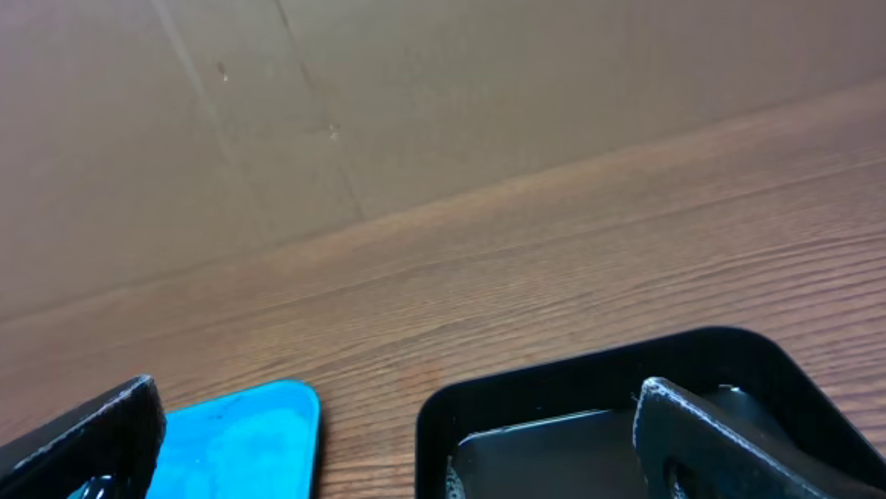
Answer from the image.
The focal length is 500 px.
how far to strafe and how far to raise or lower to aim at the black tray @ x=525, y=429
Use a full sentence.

Pointing the fingers straight at the black tray @ x=525, y=429 calls for a shift of 7.5 centimeters to the right and 16.0 centimeters down.

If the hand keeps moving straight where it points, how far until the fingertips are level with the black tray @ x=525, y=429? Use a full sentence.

Projected onto the approach axis, the distance from the fingertips to the black tray @ x=525, y=429 comes to 14.2 centimeters.

